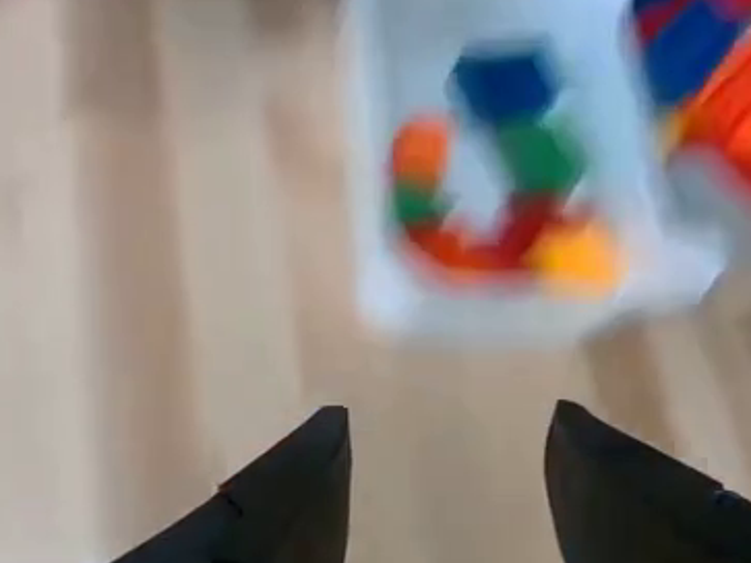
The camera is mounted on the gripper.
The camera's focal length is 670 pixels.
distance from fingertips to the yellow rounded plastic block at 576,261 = 22.8 centimetres
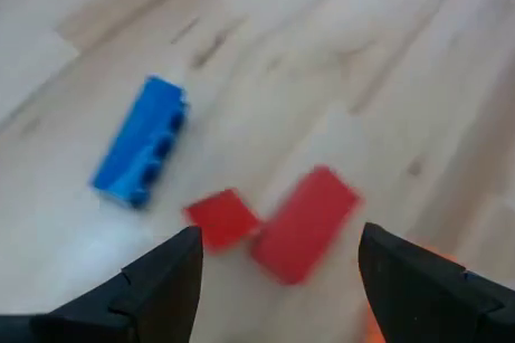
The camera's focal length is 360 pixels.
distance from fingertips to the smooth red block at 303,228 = 8.2 centimetres
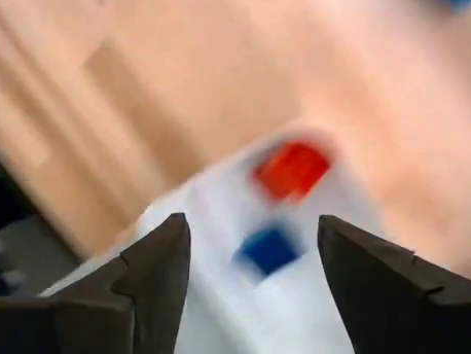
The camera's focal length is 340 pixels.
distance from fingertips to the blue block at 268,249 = 17.1 centimetres
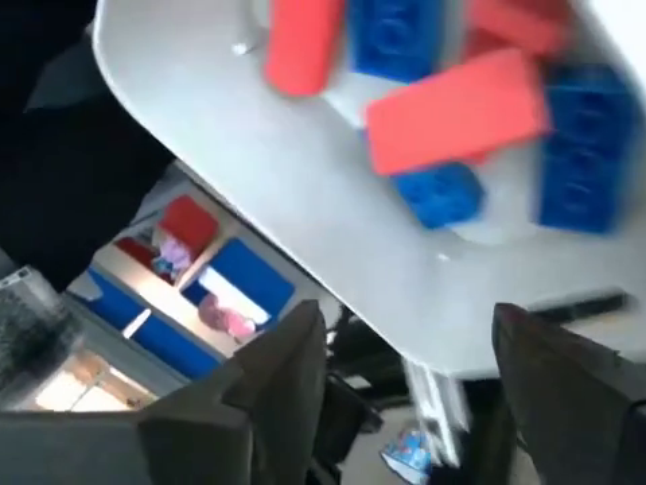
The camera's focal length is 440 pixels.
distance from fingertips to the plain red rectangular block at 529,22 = 11.0 centimetres
